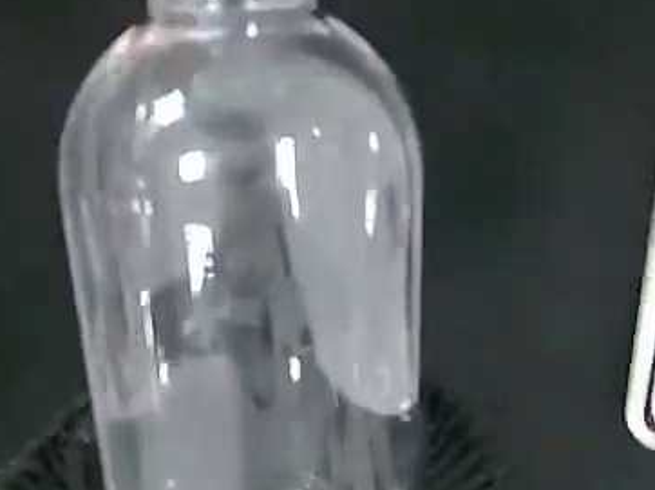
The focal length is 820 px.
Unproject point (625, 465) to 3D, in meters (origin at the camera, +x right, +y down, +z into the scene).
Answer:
(0.092, 0.069, 0.255)

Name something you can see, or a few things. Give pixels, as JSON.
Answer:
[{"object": "capless bottle", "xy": [246, 197]}]

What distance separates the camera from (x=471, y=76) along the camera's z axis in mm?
207

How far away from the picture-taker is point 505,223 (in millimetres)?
221

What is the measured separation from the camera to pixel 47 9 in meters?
0.18

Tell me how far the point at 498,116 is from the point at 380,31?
38 mm

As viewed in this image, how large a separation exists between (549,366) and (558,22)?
0.10m

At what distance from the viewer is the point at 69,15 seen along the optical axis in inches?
7.25

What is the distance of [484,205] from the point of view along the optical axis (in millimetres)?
218

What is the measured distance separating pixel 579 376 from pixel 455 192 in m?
0.07

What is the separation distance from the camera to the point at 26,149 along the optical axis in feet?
0.63

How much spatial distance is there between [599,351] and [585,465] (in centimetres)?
3.9

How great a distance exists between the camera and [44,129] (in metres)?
0.19

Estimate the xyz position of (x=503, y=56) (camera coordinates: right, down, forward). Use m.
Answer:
(0.043, -0.046, 0.208)

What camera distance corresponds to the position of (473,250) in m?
0.22
